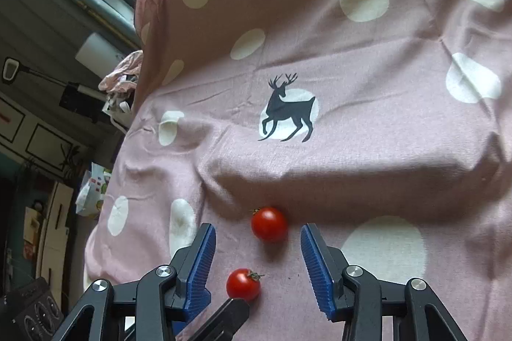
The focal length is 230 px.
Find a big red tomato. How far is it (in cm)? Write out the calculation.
Pixel: (268, 222)
Edges: (251, 224), (287, 224)
Apparent size = 287 - 251 = 36 px
Physical size ≈ 2.8 cm
Depth = focal length · physical size / apparent size = 230 · 2.8 / 36 = 17.9 cm
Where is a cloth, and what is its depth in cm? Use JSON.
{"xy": [404, 39], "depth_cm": 17.5}
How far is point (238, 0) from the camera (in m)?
0.31
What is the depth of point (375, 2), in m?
0.19
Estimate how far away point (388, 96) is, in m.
0.17
